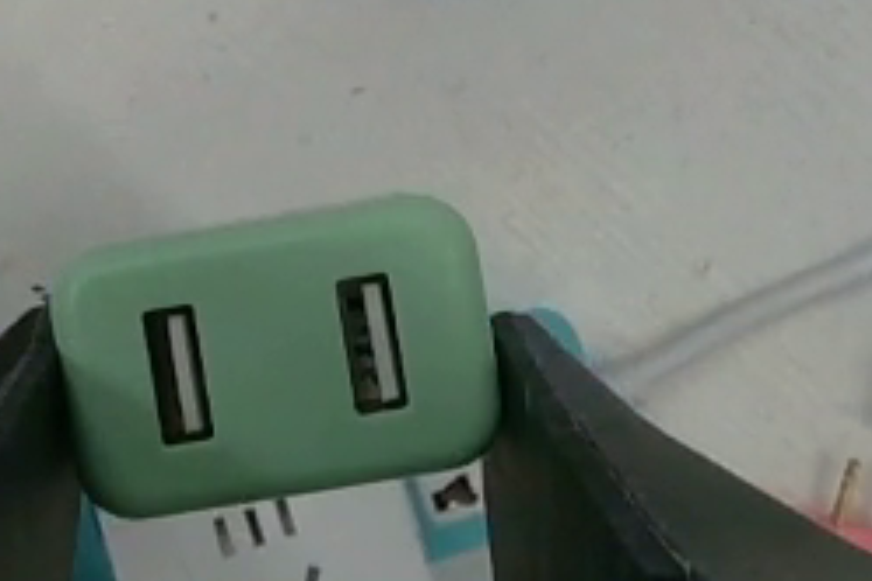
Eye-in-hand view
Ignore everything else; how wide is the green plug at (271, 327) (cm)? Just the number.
2.5

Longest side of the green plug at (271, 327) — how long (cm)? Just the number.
4.0

